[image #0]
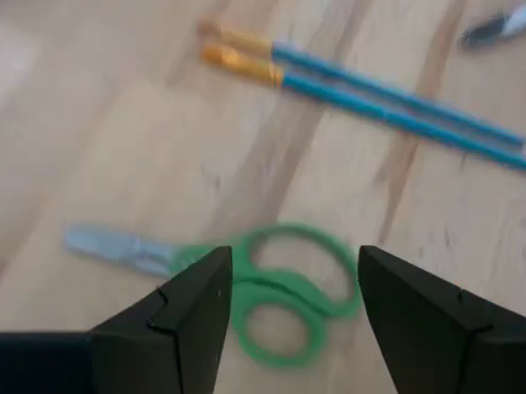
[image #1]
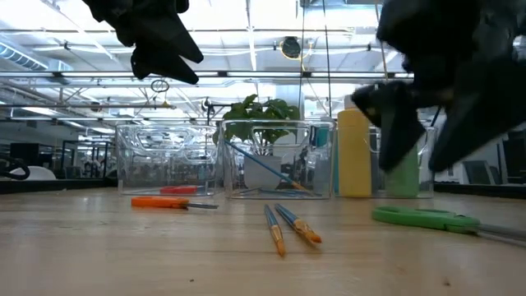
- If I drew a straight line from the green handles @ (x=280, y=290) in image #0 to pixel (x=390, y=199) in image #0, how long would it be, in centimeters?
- 6.2 cm
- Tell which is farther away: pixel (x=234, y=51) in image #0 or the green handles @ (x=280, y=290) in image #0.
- pixel (x=234, y=51) in image #0
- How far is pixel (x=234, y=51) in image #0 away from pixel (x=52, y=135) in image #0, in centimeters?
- 9.3 cm
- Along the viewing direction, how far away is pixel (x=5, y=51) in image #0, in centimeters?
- 16.7 cm
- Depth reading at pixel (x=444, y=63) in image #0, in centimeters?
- 17.7 cm
